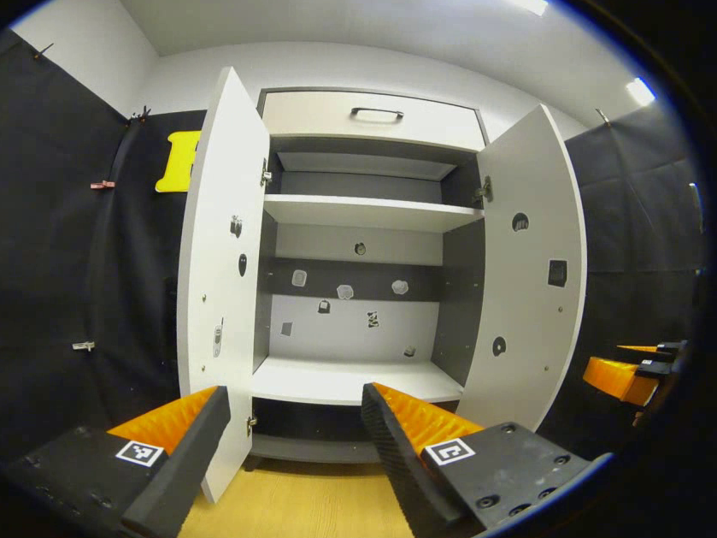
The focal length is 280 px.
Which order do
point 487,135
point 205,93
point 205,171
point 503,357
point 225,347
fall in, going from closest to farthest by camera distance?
point 205,171
point 225,347
point 503,357
point 487,135
point 205,93

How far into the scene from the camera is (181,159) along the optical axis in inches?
31.81

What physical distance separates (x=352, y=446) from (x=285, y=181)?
0.874 m

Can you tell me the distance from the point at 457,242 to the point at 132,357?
4.047 ft

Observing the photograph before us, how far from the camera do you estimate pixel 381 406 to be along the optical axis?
4.81 inches

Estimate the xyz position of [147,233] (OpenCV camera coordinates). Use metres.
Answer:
(-0.760, -0.145, 0.772)

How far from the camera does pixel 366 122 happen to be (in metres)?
0.526

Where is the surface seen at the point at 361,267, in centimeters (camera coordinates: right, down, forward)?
(0.8, -0.5, 80.0)

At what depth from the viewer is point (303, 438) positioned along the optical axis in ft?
1.919

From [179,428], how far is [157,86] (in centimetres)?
170.1

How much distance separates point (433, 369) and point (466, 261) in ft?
1.179

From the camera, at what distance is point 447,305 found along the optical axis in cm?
76.1

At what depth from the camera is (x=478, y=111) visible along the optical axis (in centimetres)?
55.1

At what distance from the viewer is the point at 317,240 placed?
0.784 meters

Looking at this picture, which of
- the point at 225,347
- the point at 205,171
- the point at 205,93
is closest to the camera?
the point at 205,171

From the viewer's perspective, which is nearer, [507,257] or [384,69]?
[507,257]

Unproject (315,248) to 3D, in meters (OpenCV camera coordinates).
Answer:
(-0.123, -0.067, 0.783)

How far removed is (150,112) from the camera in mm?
835

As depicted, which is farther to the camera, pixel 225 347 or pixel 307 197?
pixel 307 197

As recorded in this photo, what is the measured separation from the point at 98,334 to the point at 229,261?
0.914m

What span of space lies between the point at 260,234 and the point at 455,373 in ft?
1.981

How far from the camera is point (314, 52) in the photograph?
3.225ft

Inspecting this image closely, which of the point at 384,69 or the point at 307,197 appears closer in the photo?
the point at 307,197
